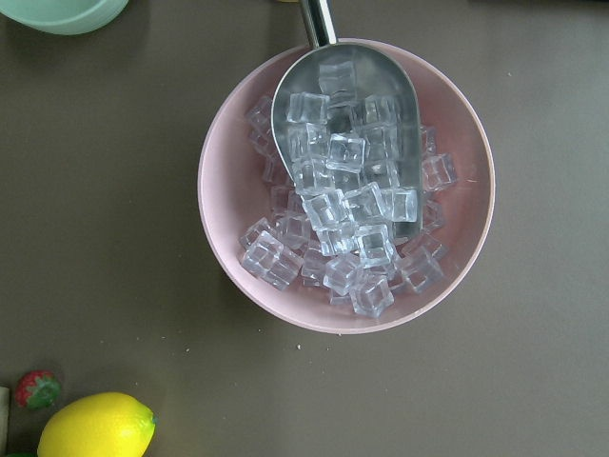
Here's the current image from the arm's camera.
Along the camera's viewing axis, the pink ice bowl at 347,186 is 30.7 cm out.
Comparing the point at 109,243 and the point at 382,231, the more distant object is the point at 109,243.
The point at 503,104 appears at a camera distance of 39.3 cm.
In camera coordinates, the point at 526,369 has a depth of 38.1 cm.
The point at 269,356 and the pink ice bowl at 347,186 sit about 17.5 cm from each other.
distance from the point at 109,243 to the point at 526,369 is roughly 38.4 cm
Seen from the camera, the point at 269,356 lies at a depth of 38.8 cm.
